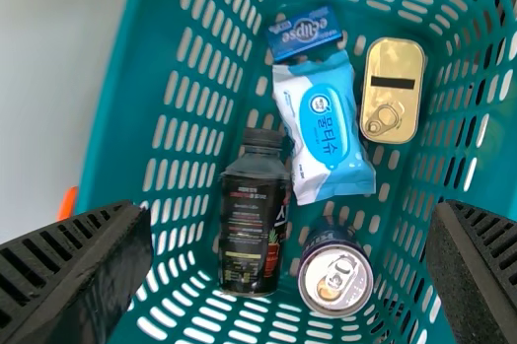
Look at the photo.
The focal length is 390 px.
Planning a pinch grasp on the gold tin: how wide is it? Roughly is fine.
~2 inches.

What is the distance between the camera and the gold tin? Roughly is fine.
~15 inches.

What is the real-world size of the blue box at its longest? Roughly is fine.
~3 inches.

Tell me the actual length of the dark bottle. Roughly is fine.
~6 inches.

In terms of distance to the camera, which is greater: the dark bottle or the teal basket?
The dark bottle.

Planning a pinch grasp: is the dark bottle narrower than the 1 inch finger gap? (yes/no)
No.

In three-dimensional space, how far apart are the blue box at x=306, y=31 and the can at x=333, y=272? Roughly is fine.
~10 inches.

